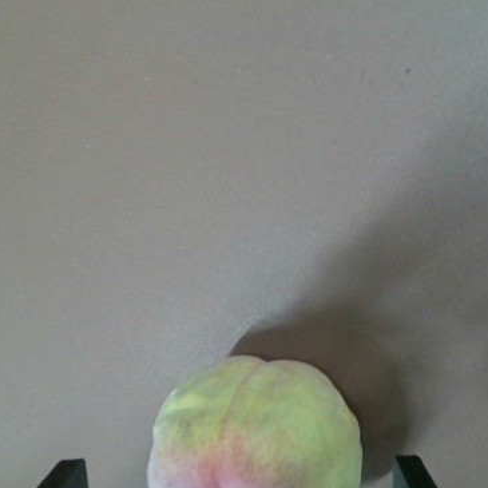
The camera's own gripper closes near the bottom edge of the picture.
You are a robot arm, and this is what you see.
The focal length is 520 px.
gripper move toward the peach at (256, 464) (inches; count right and down and forward as positive):
(0.2, 0.0, 0.0)
